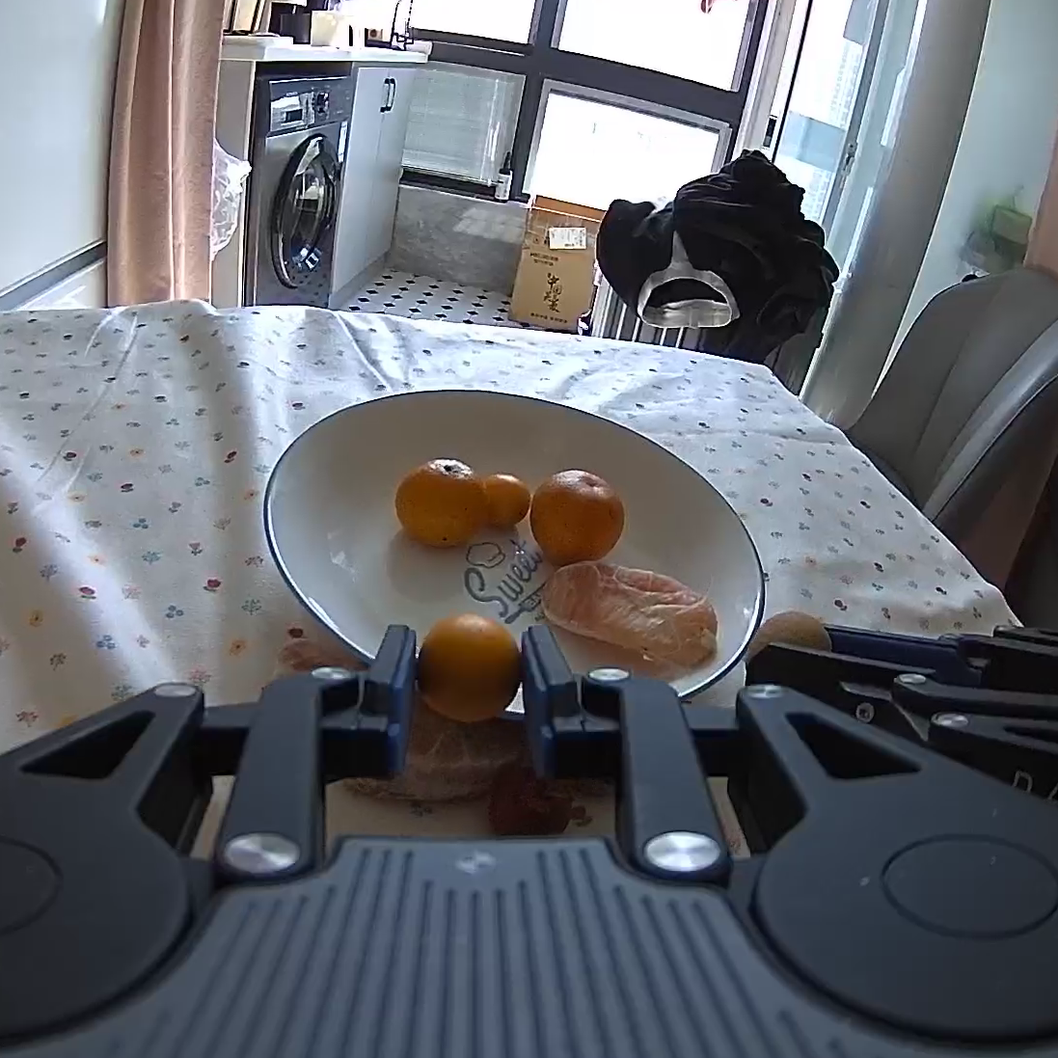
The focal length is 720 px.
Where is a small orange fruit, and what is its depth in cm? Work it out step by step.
Pixel: (579, 514)
Opposite edges: (529, 523), (623, 508)
Span in pixels = sqrt((623 - 529)^2 + (523 - 508)^2) = 95 px
Physical span: about 4.1 cm
Depth = focal length * physical span / span in pixels = 720 * 4.1 / 95 = 31.1 cm
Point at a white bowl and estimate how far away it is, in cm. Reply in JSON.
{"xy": [343, 554], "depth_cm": 29.2}
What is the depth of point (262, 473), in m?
0.335
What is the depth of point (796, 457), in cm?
45.9
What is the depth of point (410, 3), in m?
2.318
